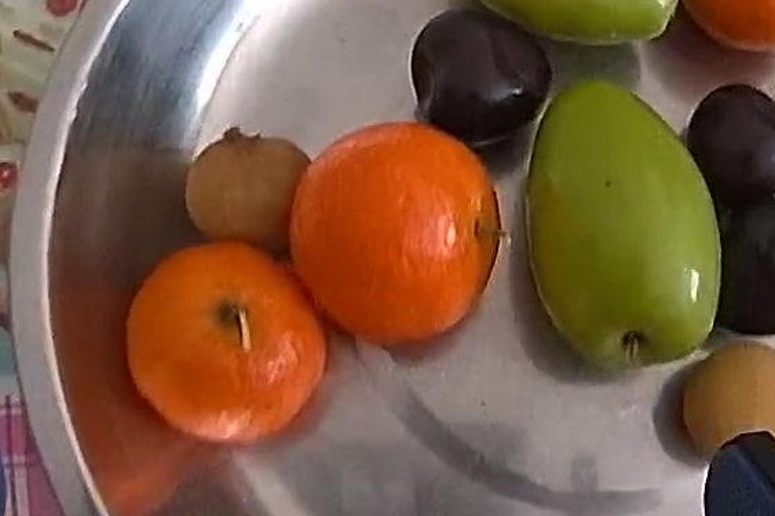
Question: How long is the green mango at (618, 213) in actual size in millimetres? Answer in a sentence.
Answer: Taking its longest dimension, the green mango at (618, 213) measures about 54 millimeters.

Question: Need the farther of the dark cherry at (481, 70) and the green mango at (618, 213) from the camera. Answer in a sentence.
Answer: Comparing how far the dark cherry at (481, 70) and the green mango at (618, 213) are from the camera, the farther is the dark cherry.

